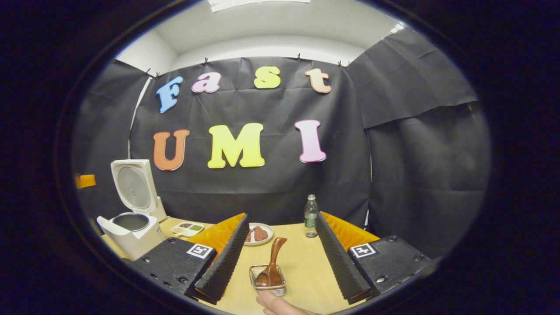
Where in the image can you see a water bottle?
[310, 217]

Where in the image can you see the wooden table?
[306, 263]

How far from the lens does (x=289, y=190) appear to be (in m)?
0.799

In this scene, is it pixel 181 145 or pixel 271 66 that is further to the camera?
pixel 271 66

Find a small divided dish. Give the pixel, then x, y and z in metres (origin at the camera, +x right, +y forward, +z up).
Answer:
[187,228], at (-0.473, 0.517, -0.395)

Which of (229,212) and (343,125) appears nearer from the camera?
(229,212)

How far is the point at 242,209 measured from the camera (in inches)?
30.05

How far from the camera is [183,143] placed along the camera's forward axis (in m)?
0.737

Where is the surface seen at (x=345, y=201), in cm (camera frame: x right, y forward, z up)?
(43.2, 83.4, -30.8)

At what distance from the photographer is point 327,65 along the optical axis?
873mm

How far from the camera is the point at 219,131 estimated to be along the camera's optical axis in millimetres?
795

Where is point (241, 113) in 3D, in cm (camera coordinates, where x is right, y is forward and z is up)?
(-24.6, 81.9, 33.3)

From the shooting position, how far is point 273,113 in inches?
33.03

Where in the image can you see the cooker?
(131, 221)

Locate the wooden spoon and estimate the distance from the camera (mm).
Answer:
[271, 264], 245 mm

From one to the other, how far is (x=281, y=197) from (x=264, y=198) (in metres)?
0.099

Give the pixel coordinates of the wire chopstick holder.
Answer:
[267, 284]

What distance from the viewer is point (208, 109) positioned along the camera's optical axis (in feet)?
2.568

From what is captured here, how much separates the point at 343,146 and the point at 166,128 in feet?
3.919

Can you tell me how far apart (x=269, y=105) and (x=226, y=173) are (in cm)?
54.1

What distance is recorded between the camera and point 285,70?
84.6 centimetres

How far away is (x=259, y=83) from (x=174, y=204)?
107.0 centimetres

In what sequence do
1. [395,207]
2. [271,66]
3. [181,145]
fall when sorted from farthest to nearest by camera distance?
[271,66]
[181,145]
[395,207]
